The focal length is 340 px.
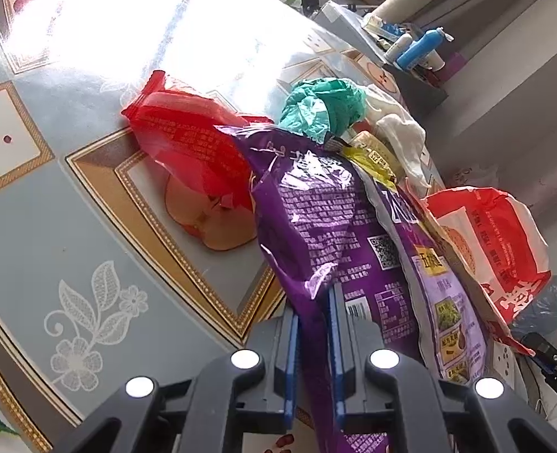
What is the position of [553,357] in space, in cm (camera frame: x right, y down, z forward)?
(25.3, 12.9, 22.3)

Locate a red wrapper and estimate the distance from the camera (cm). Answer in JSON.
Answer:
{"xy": [192, 142], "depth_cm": 17.4}

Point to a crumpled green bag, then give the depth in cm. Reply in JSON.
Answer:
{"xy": [326, 103], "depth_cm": 23.7}

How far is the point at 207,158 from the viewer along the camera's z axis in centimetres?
17.4

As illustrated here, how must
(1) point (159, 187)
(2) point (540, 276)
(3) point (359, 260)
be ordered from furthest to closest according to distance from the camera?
(2) point (540, 276) → (1) point (159, 187) → (3) point (359, 260)

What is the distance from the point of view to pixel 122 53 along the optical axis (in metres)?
0.21

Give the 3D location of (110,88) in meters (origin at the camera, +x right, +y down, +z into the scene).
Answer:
(-0.111, -0.086, 0.187)

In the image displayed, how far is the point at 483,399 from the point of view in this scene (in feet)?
0.19

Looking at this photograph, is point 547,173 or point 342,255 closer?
point 342,255

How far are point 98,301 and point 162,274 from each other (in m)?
0.04

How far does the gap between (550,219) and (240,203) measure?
1.85m

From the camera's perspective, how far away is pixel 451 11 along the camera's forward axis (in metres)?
1.11

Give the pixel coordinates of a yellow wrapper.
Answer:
(372, 155)

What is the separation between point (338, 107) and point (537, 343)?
28.6cm

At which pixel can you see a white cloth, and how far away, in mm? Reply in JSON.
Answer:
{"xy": [402, 131], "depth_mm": 345}

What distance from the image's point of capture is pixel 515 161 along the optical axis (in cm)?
153.2

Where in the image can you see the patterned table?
(10, 203)

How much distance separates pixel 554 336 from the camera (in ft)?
4.12

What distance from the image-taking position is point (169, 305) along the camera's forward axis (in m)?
0.15

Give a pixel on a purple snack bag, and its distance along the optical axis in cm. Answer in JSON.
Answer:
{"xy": [342, 241], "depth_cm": 13.1}

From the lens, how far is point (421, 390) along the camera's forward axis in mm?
65

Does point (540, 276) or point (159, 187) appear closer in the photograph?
point (159, 187)

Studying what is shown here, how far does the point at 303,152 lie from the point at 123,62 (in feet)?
0.52
